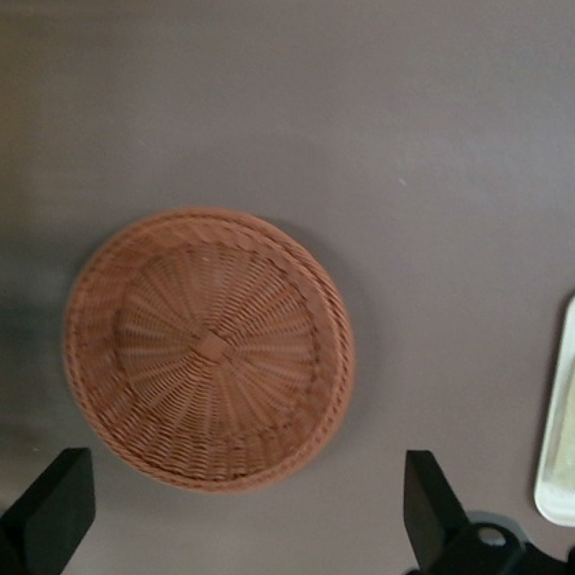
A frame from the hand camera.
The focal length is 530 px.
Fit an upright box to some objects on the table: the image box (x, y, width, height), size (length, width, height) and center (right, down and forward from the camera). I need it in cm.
1. brown wicker basket: [64, 208, 291, 283], [28.3, 28.1, 5.7], [-7.9, 6.4, 54.6] cm

